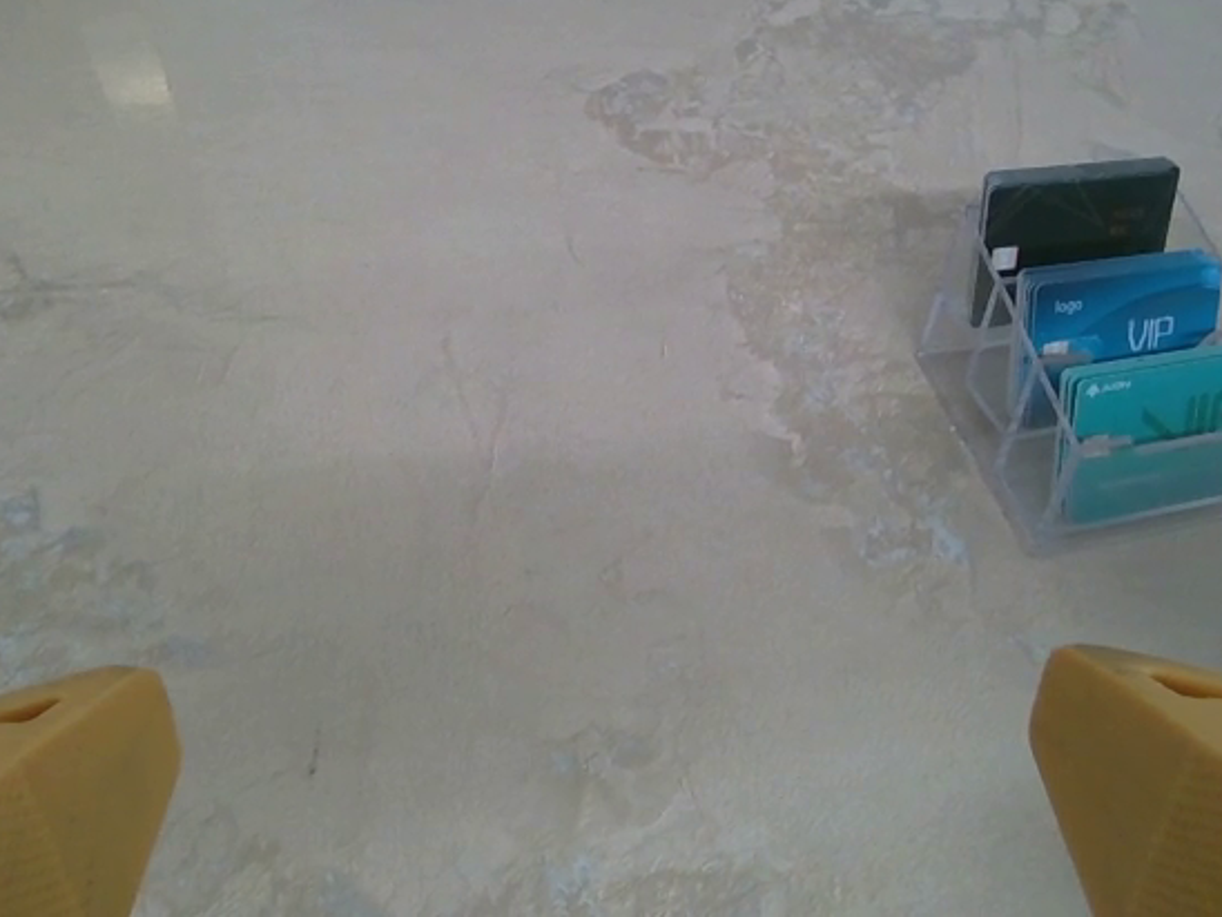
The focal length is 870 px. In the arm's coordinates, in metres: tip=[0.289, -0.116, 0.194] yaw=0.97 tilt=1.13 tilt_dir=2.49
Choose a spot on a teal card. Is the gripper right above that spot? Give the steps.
Teal card: pixel (1165, 431)
Going straight down, the gripper lands at: (509, 914)
Offset right in the image ≈ 0.228 m
Offset up in the image ≈ 0.152 m
Image right, in the arm's axes = (cos(yaw), sin(yaw)) = (cos(0.97), sin(0.97)) = (0.565, 0.825)
Image up, in the arm's axes = (-sin(yaw), cos(yaw)) = (-0.825, 0.565)
Move = offset right × image right + offset up × image up = 0.228 × (0.565, 0.825) + 0.152 × (-0.825, 0.565) = (0.003, 0.274) m
Target = tip + move = (0.289, -0.116) + (0.003, 0.274) = (0.292, 0.158) m
Length of the move = √(0.003² + 0.274²) = 0.274 m
Lined up (within 0.02 m)? 0.274 ≥ 0.02, so no
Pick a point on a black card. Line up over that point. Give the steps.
Black card: pixel (1080, 217)
Going straight down, the gripper lands at: (509, 914)
Offset right in the image ≈ 0.199 m
Offset up in the image ≈ 0.224 m
Image right, in the arm's axes = (cos(yaw), sin(yaw)) = (cos(0.97), sin(0.97)) = (0.565, 0.825)
Image up, in the arm's axes = (-sin(yaw), cos(yaw)) = (-0.825, 0.565)
Move = offset right × image right + offset up × image up = 0.199 × (0.565, 0.825) + 0.224 × (-0.825, 0.565) = (-0.072, 0.291) m
Target = tip + move = (0.289, -0.116) + (-0.072, 0.291) = (0.217, 0.175) m
Length of the move = √((-0.072)² + 0.291²) = 0.300 m
Lined up before moving (within 0.02 m)? 0.300 ≥ 0.02, so no
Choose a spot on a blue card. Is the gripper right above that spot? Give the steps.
Blue card: pixel (1127, 302)
Going straight down, the gripper lands at: (509, 914)
Offset right in the image ≈ 0.214 m
Offset up in the image ≈ 0.193 m
Image right, in the arm's axes = (cos(yaw), sin(yaw)) = (cos(0.97), sin(0.97)) = (0.565, 0.825)
Image up, in the arm's axes = (-sin(yaw), cos(yaw)) = (-0.825, 0.565)
Move = offset right × image right + offset up × image up = 0.214 × (0.565, 0.825) + 0.193 × (-0.825, 0.565) = (-0.038, 0.286) m
Target = tip + move = (0.289, -0.116) + (-0.038, 0.286) = (0.251, 0.170) m
Length of the move = √((-0.038)² + 0.286²) = 0.289 m
Lined up (within 0.02 m)? 0.289 ≥ 0.02, so no
